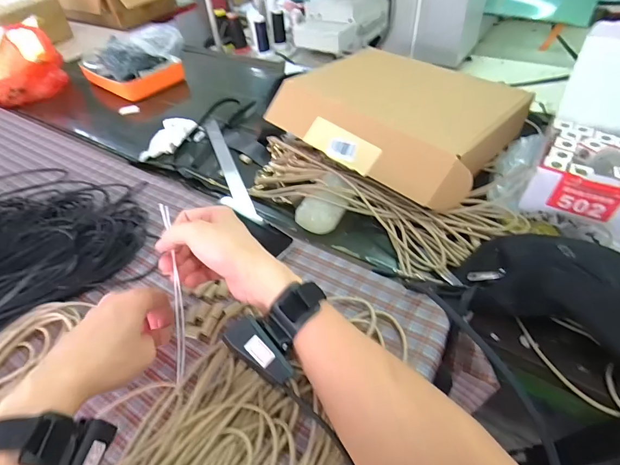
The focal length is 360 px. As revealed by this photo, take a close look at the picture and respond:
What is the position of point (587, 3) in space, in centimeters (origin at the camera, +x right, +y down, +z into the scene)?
(78.4, -64.6, 101.8)

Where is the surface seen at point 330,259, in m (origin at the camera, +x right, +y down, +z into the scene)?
(0.027, 0.037, 0.482)

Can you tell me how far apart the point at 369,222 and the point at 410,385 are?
307 mm

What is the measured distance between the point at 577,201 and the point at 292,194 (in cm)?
40.6

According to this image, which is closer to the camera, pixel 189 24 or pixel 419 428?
pixel 419 428

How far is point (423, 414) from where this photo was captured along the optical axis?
0.273 m

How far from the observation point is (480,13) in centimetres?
94.8

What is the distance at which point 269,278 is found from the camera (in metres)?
0.334

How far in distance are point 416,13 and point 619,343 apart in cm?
82.4

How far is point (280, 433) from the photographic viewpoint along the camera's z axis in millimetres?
337

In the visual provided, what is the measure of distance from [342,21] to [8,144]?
0.803 metres

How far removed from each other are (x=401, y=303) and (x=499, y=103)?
386mm

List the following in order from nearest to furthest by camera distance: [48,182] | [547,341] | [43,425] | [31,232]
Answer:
[43,425] → [547,341] → [31,232] → [48,182]

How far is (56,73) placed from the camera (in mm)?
1030

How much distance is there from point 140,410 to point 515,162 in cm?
60.9

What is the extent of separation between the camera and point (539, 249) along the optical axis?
424 mm

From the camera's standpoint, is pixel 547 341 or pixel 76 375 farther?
pixel 547 341

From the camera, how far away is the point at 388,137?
1.842ft

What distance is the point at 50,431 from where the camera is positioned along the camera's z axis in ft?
0.852

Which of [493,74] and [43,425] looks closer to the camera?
[43,425]

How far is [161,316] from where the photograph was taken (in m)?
0.422

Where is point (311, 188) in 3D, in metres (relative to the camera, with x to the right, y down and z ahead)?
(0.003, -0.071, 0.580)

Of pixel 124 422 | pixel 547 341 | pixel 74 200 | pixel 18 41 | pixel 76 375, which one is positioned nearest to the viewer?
pixel 76 375
